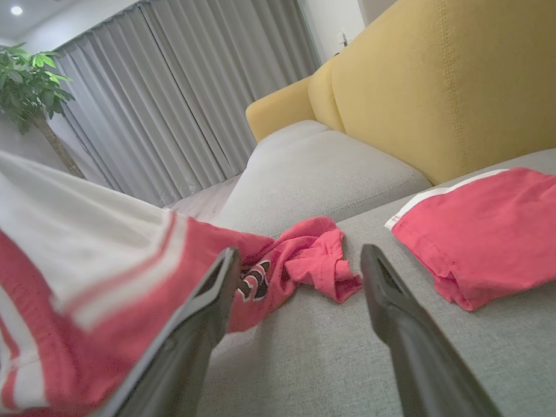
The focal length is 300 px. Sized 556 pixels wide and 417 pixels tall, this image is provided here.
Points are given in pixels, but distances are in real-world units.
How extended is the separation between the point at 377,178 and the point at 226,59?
3283mm

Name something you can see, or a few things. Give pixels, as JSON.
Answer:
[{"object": "jersey", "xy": [61, 244]}]

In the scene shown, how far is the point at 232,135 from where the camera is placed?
144.45 inches

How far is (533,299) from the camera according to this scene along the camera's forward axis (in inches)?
7.45

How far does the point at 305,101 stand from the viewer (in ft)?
8.77

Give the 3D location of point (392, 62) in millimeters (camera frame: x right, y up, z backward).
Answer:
(250, 317, -655)

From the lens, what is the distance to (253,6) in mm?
3256

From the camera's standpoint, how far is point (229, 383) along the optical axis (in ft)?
0.78

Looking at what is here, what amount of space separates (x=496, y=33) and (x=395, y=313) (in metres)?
0.58

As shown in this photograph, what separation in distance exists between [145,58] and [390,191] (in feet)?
11.92

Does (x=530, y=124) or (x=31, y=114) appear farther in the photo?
(x=31, y=114)

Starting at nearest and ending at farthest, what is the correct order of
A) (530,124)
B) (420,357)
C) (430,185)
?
(420,357) → (530,124) → (430,185)

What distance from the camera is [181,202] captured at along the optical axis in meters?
3.62

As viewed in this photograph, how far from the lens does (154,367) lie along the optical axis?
64 millimetres

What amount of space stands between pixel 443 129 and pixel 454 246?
39.9cm

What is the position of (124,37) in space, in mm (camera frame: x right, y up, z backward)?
(-1628, 1817, -3351)

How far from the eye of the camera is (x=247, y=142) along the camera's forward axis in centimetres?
369.5

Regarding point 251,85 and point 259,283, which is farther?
point 251,85
